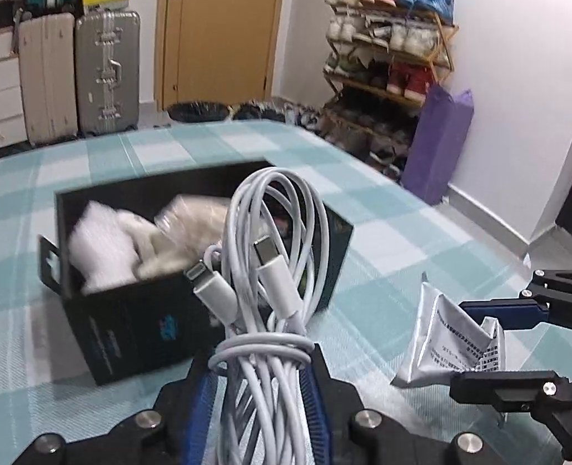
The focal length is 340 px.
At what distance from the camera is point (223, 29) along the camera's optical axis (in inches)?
82.96

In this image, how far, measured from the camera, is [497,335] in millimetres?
158

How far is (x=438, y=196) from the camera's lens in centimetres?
152.0

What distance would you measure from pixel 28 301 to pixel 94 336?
11.8 centimetres

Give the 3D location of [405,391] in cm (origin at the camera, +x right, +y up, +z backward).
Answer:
(8.1, -10.3, -19.9)

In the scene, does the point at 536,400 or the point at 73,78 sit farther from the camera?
the point at 73,78

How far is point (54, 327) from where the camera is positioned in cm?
19.1

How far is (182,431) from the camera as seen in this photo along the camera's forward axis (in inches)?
2.73

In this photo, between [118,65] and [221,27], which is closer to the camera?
[118,65]

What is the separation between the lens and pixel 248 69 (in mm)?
2398

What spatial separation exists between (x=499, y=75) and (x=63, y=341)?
5.428ft

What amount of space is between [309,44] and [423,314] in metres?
2.46

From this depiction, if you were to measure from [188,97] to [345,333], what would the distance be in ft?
7.90

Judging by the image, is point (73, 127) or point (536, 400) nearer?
point (536, 400)

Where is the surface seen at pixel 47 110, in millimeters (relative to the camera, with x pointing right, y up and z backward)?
(-1205, 670, -1370)

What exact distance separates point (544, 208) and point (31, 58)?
243.9 cm

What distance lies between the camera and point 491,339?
0.493 ft

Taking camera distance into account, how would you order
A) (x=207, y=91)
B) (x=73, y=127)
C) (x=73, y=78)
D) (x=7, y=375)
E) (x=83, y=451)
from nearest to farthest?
(x=83, y=451) → (x=7, y=375) → (x=73, y=78) → (x=73, y=127) → (x=207, y=91)

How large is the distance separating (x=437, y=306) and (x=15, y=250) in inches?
13.36

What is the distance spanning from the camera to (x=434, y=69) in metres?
1.33

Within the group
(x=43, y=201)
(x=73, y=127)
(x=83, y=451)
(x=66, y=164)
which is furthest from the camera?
(x=73, y=127)

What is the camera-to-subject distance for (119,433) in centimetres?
6.4

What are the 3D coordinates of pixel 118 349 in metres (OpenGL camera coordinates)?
(-0.089, -0.061, -0.158)
